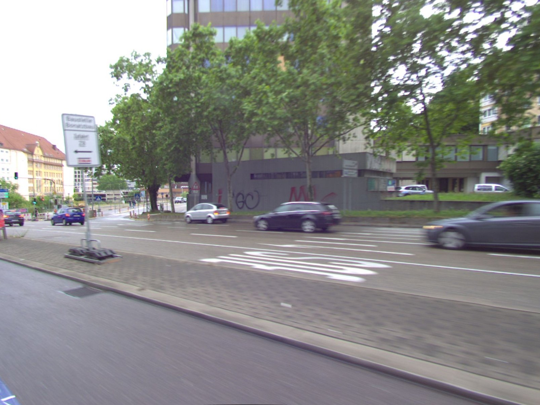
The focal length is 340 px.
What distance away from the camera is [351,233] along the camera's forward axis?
1593 cm

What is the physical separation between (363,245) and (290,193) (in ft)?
67.5

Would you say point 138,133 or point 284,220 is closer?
point 284,220

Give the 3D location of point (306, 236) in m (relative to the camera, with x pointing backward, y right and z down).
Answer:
(-14.67, 1.56, 1.44)

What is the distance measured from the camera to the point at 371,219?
20451 mm

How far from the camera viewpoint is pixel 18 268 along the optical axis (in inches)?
319

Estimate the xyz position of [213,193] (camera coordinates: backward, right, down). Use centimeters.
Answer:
(-3756, -634, -96)

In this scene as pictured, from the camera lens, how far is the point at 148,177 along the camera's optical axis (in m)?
33.3

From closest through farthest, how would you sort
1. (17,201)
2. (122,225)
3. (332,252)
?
(332,252) < (122,225) < (17,201)

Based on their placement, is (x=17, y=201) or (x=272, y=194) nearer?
(x=272, y=194)

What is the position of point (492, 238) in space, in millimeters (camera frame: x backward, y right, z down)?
(-9645, 6057, 964)

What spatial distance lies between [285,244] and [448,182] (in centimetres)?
4464

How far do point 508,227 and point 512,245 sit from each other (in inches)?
18.9

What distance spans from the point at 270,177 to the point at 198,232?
16354 millimetres

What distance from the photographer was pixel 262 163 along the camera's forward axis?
33.5 meters

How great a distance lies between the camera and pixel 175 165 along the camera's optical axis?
28.5m

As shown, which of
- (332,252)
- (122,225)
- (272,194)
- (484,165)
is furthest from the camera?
(484,165)

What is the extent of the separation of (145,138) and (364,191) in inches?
810

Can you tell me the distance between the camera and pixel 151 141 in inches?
1393

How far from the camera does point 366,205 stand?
27.6 meters

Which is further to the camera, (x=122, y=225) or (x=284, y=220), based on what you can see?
(x=122, y=225)

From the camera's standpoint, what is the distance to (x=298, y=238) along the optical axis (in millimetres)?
13967

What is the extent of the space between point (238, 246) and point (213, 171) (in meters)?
27.2
